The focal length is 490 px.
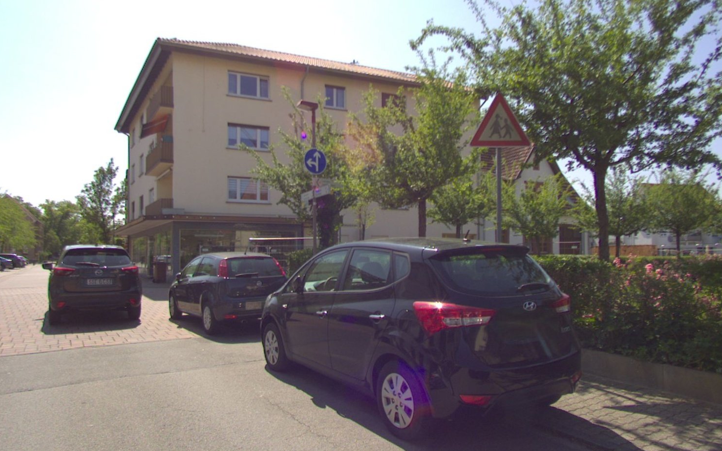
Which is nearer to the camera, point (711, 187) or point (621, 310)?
point (621, 310)

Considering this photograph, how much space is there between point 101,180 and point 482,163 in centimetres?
3684

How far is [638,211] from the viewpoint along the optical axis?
68.1 ft

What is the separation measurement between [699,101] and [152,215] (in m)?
25.4

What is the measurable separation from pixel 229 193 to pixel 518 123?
2150 centimetres

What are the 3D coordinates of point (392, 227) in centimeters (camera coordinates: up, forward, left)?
(-15, 3023, -187)

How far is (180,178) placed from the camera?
24745mm

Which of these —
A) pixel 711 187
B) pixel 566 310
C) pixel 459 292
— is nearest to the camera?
pixel 459 292

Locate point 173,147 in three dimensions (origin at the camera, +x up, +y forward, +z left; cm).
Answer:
(390, 2468, 971)

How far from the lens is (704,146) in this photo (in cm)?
620

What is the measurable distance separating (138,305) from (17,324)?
326 centimetres

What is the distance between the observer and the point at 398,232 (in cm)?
3042

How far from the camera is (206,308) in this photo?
899cm

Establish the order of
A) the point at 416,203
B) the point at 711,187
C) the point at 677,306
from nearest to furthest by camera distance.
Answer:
the point at 677,306
the point at 416,203
the point at 711,187

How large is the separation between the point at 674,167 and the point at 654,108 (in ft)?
2.85

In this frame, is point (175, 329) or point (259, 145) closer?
point (175, 329)

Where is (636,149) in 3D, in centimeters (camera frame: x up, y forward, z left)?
(96, 666, -357)

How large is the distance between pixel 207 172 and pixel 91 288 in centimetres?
1685

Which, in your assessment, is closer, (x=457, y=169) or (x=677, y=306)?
(x=677, y=306)

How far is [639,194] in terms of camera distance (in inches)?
858

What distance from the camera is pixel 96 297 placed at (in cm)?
922

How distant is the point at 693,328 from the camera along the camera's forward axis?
5.25 meters

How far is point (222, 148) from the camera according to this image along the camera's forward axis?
84.7 ft
